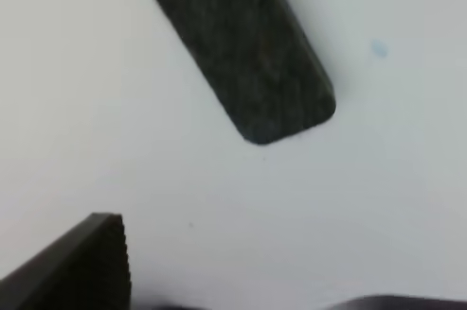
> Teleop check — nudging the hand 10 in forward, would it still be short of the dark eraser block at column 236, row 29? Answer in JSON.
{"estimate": false}
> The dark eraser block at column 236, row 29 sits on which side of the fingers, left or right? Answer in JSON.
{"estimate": "left"}
